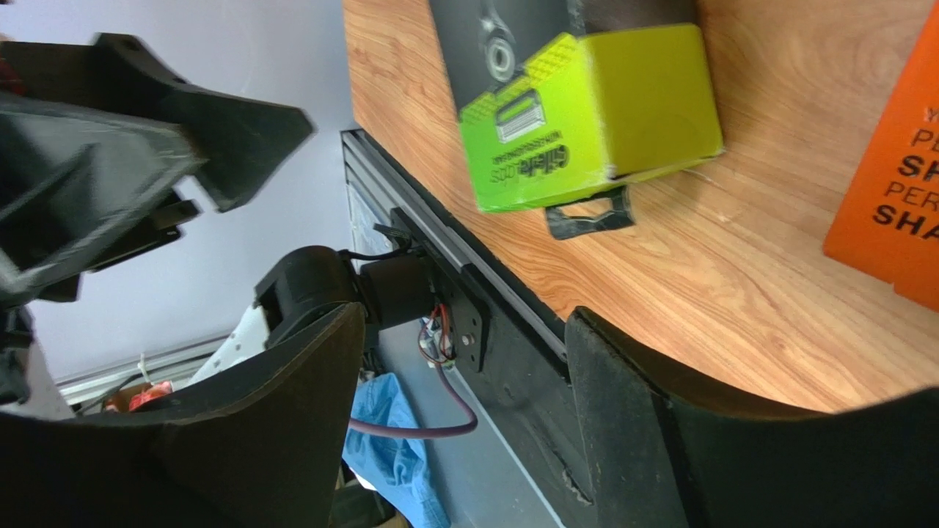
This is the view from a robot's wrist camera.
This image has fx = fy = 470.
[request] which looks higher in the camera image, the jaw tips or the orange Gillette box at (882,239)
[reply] The orange Gillette box at (882,239).
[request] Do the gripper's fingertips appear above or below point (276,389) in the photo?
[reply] Above.
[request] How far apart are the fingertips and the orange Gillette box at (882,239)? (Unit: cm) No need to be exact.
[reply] 10 centimeters.
